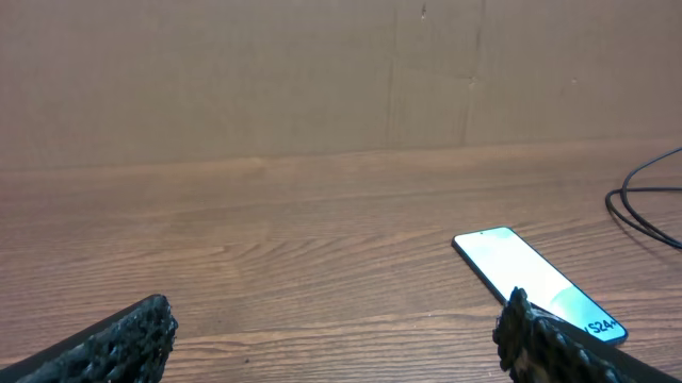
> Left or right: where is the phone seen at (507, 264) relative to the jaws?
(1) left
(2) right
2
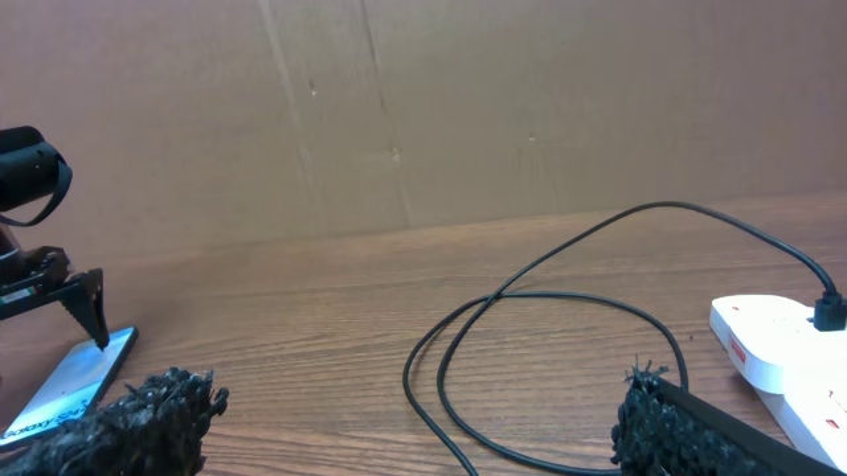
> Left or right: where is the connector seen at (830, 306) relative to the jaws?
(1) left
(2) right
2
